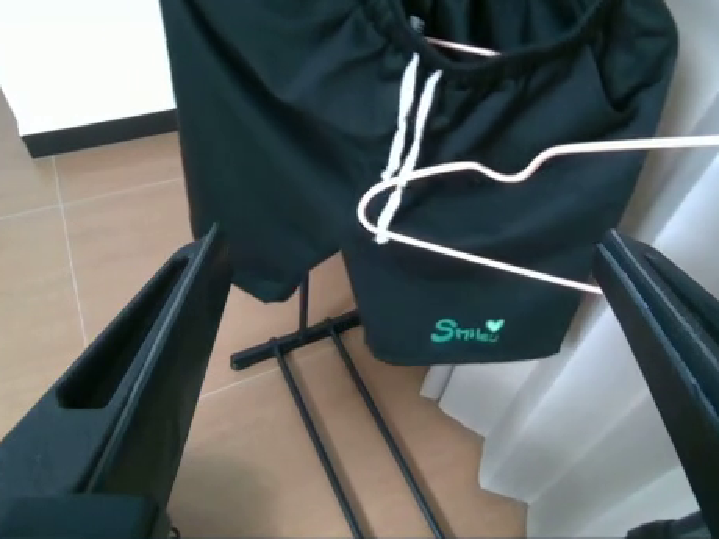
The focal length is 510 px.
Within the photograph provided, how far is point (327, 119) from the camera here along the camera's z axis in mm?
476

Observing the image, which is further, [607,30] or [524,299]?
[524,299]

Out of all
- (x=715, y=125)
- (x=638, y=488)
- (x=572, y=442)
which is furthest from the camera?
(x=572, y=442)

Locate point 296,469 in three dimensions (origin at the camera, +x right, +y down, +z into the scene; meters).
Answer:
(-0.150, 0.479, 1.216)

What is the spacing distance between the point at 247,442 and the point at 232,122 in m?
0.95

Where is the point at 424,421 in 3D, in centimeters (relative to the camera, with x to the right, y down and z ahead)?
(17.0, 39.3, 130.7)

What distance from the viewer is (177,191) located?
166.9cm

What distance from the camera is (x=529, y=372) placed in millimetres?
978

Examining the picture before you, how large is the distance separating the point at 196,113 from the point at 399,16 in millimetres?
225

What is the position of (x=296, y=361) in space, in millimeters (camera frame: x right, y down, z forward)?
(-171, 252, 1395)

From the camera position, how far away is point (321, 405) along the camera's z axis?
132.0 centimetres

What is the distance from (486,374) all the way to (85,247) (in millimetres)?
1170

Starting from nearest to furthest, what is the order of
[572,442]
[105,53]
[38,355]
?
[572,442], [38,355], [105,53]

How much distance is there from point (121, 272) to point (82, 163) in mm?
510

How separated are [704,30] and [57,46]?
166.8cm

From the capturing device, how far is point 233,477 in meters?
1.20

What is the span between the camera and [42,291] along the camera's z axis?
1370 mm

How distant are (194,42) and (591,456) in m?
0.92

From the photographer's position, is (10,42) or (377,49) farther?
(10,42)

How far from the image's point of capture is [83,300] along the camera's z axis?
136.8 cm

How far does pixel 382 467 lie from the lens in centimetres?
122.7

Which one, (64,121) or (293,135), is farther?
(64,121)

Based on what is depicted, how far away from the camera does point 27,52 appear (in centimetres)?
149.8
